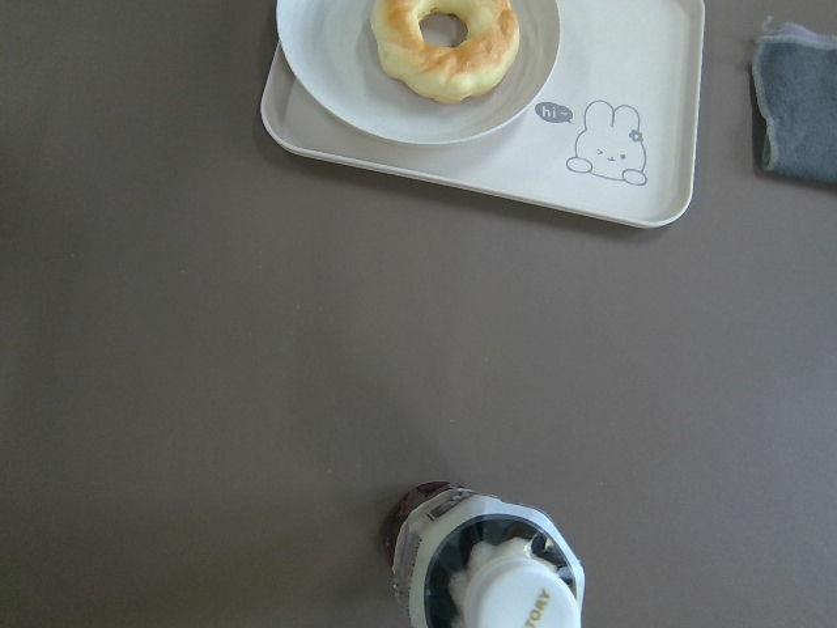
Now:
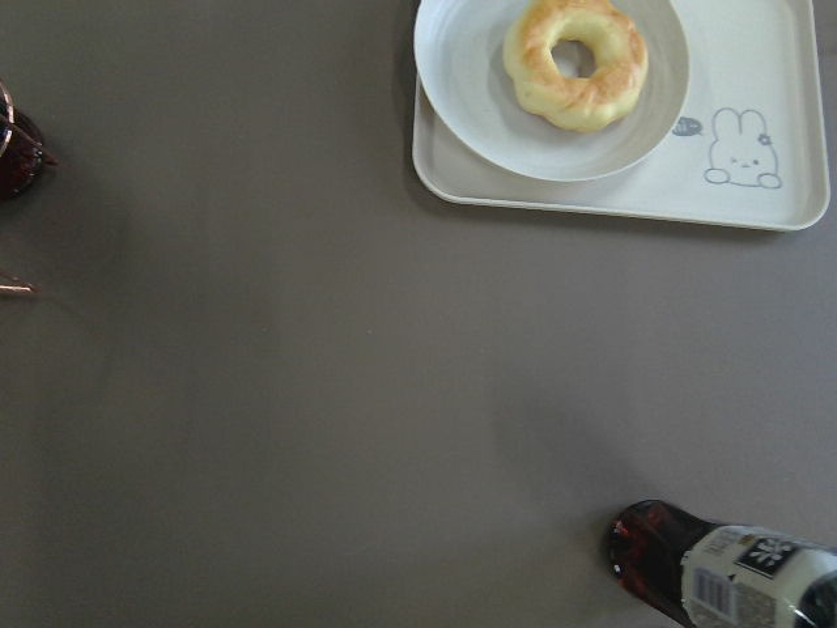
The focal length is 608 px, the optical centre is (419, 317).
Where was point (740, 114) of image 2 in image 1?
[615, 108]
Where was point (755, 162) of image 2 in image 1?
[622, 157]
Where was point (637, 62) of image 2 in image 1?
[506, 39]
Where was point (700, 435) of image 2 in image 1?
[515, 424]
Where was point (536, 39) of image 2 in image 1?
[403, 4]
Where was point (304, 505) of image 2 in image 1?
[74, 434]
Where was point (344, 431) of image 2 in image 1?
[134, 364]
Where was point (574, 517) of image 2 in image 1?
[361, 490]
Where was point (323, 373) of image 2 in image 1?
[126, 303]
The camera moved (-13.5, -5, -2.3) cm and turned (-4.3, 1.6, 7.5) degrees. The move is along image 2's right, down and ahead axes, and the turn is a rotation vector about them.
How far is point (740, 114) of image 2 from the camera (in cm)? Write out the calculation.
Same point in image 1: (615, 108)
Lens distortion: small
With the camera's turn undone = (615, 108) rotated by (4.3, -1.6, -7.5) degrees = (570, 34)
Shift in x = 570 − 740 = -170 px
Pixels from centre = 570 − 419 = 151 px
Depth = (focal length × move right − pixels from centre × move ahead) ÷ shift = (608 × (-13.5) − 151 × (-2.3)) ÷ (-170) = (-8208 − (-347.3)) ÷ (-170) = -7860.7 ÷ (-170) = 46.2 cm
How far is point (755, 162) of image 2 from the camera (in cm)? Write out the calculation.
Same point in image 1: (622, 157)
Lens distortion: small
With the camera's turn undone = (622, 157) rotated by (4.3, -1.6, -7.5) degrees = (582, 84)
Shift in x = 582 − 755 = -173 px
Pixels from centre = 582 − 419 = 163 px
Depth = (focal length × move right − pixels from centre × move ahead) ÷ shift = (608 × (-13.5) − 163 × (-2.3)) ÷ (-173) = (-8208 − (-374.9)) ÷ (-173) = -7833.1 ÷ (-173) = 45.3 cm
